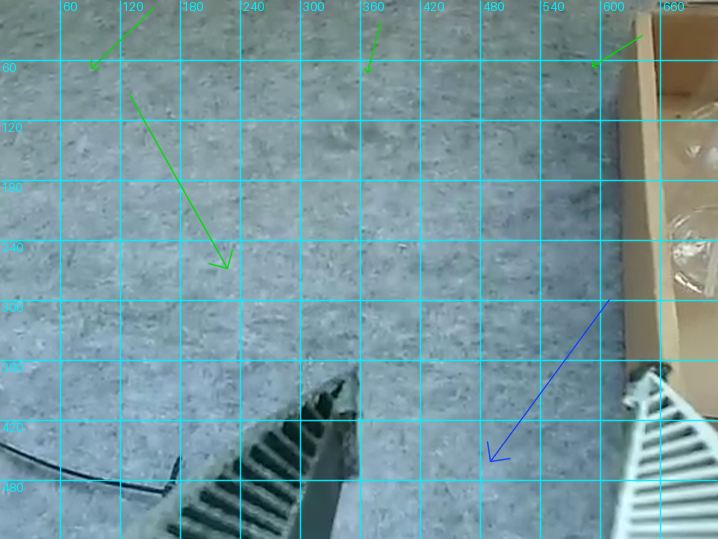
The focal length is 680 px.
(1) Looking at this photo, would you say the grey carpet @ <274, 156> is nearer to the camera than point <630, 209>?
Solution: no
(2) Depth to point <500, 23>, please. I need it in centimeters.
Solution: 30.8
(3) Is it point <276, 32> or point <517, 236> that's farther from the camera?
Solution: point <276, 32>
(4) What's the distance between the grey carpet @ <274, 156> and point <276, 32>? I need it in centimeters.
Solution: 7.3
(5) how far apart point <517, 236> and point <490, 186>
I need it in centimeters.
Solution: 2.5
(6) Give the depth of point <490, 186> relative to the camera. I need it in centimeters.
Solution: 26.4
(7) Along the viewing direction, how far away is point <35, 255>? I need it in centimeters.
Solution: 27.2
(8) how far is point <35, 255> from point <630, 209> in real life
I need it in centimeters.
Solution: 22.2
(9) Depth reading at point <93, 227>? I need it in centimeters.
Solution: 27.5
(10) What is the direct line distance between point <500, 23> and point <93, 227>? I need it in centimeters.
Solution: 19.5
